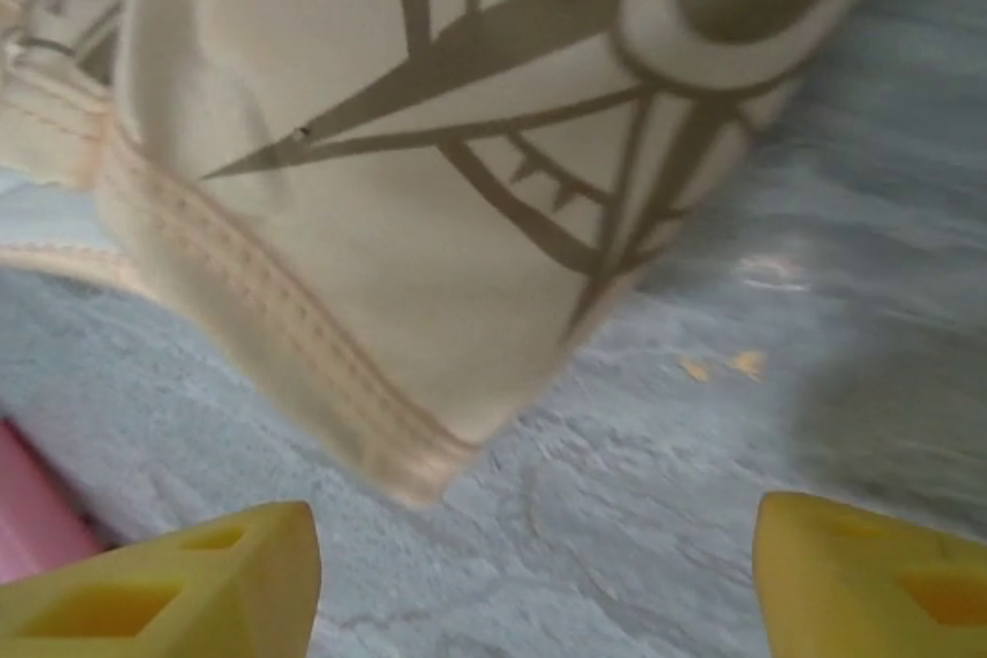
Query: distance gripper fingertips→the pink toy microphone seen at [6, 499]?
Result: About 7.9 inches.
